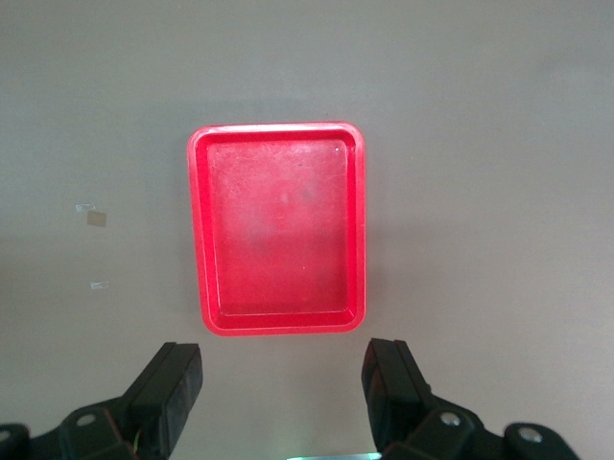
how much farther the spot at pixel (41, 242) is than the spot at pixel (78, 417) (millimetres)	460
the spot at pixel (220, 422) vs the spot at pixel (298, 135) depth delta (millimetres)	102
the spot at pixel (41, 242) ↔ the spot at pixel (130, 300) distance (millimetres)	170
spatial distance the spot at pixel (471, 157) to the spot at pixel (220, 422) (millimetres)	628
